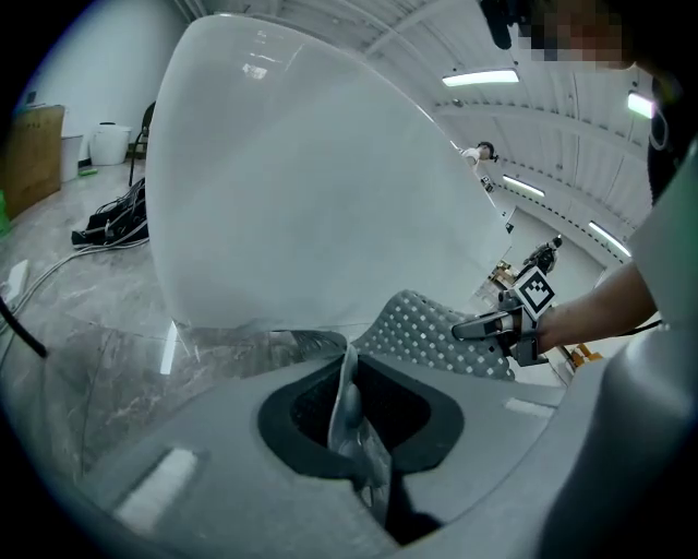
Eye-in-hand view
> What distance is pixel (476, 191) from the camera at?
14.8 inches
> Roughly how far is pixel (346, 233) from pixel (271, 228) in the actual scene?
5.5 inches
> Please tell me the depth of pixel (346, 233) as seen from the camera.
12.5 inches
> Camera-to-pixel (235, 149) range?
6.4 inches
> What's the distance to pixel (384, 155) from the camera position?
9.7 inches
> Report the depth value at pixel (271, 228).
10.1 inches
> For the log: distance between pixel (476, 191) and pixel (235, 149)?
22.2 inches
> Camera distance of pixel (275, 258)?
11.5 inches
